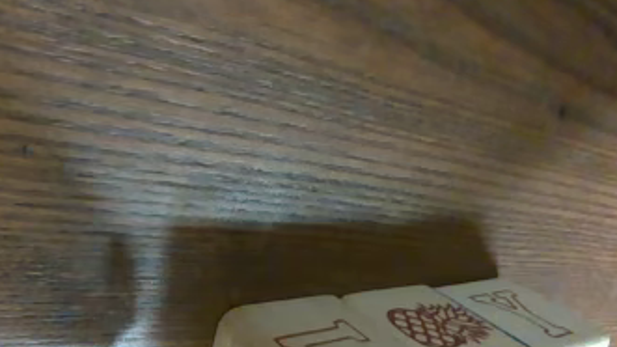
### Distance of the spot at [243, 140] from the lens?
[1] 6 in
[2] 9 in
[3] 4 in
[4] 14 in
[3] 4 in

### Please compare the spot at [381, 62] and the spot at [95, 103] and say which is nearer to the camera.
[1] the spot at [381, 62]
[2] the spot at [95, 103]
[2] the spot at [95, 103]

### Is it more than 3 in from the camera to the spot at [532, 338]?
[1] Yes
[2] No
[1] Yes

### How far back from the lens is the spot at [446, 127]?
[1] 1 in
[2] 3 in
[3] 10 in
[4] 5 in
[4] 5 in

